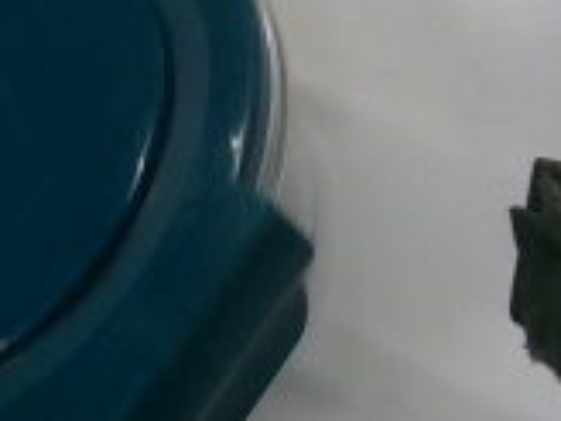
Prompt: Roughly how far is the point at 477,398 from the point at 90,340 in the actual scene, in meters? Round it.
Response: 0.09m or so.

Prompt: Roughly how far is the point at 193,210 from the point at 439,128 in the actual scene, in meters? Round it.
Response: 0.09m or so.

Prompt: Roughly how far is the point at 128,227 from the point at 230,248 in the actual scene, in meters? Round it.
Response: 0.02m or so.

